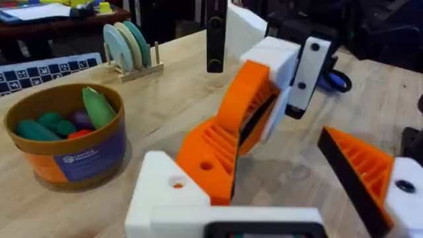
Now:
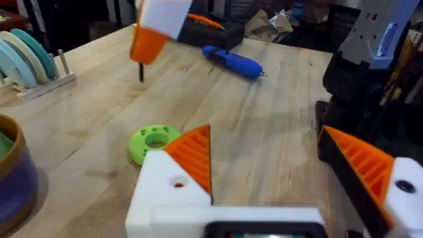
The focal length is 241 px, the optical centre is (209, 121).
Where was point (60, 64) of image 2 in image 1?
[154, 54]
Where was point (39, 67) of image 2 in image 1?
[138, 54]
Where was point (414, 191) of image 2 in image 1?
on the gripper
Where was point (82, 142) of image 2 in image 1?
[162, 124]
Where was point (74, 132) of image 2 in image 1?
[156, 114]
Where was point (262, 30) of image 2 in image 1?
hidden
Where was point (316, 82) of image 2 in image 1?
[408, 105]
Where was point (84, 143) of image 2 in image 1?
[163, 125]
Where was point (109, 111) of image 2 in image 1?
[187, 101]
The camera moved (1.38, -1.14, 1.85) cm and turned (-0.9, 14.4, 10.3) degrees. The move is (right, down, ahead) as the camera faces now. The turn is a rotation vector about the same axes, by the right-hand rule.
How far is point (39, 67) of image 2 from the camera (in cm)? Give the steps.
Match in image 1: (138, 54)
Lens distortion: small
Corrected for the turn = (138, 54) rotated by (0.9, -14.4, -10.3) degrees = (52, 63)
Disparity in x = 52 - 39 = 13 px
Pixels from centre = 52 - 209 = -157 px
Depth = (focal length * move right - pixels from centre * move ahead) / disparity = (241 * 1.38 - (-157) * 1.85) / 13 = (332.58 - (-290.45)) / 13 = 623.03 / 13 = 47.9 cm
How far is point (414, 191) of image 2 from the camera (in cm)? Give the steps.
Match in image 1: it moves with the camera, so can't triangulate
Depth ~ 8.8 cm
